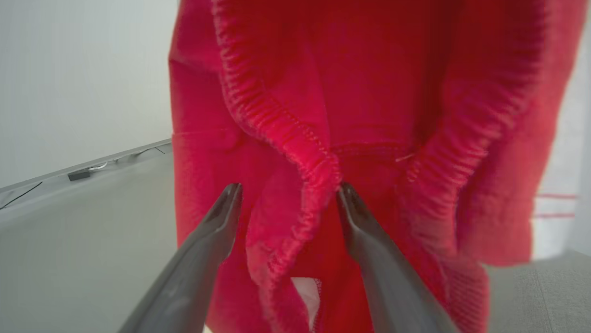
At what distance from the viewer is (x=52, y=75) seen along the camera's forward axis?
53.7cm

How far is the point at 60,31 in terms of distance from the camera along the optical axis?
1.731ft

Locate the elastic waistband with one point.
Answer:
(298, 151)

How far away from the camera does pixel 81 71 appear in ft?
1.878

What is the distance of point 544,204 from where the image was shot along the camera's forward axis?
43.6 cm

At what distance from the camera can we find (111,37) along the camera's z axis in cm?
59.9

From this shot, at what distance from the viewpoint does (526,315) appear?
0.961ft

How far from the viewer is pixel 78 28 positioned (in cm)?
54.8
